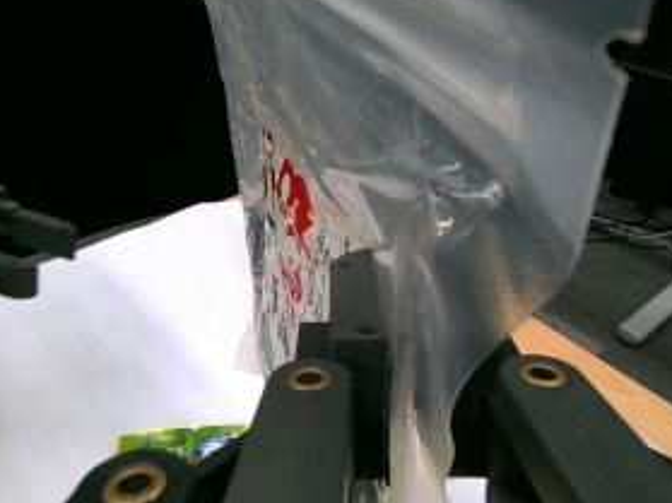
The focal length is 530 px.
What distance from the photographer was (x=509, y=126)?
0.071 m

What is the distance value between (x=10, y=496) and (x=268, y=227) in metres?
0.350

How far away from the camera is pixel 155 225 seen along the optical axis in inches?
25.99

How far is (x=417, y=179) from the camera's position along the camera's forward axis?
0.282 feet

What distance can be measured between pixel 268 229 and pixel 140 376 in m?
0.352

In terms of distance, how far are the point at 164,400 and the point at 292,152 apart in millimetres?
375

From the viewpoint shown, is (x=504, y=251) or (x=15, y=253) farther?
(x=15, y=253)

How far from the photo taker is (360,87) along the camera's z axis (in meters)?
0.095

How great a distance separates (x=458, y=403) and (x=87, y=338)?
503 mm

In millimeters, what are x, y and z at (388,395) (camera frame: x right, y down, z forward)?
(9, 23, 84)

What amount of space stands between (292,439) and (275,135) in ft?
0.365

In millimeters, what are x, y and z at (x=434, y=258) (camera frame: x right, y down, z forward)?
(15, 1, 80)

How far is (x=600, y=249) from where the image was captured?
181.7cm

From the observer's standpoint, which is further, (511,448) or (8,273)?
(8,273)

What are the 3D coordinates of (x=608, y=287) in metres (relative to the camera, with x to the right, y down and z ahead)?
(0.874, 0.116, 1.653)

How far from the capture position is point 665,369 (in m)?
1.373

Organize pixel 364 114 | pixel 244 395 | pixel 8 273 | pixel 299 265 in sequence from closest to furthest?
pixel 364 114
pixel 299 265
pixel 8 273
pixel 244 395

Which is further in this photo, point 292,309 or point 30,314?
point 30,314

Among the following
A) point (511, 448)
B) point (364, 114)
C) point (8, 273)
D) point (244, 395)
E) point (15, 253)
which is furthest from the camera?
point (244, 395)

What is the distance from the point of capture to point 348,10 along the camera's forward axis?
93mm

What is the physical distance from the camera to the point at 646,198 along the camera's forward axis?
6.627 ft

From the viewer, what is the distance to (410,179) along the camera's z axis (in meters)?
0.088

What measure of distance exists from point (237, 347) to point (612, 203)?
1.994 meters
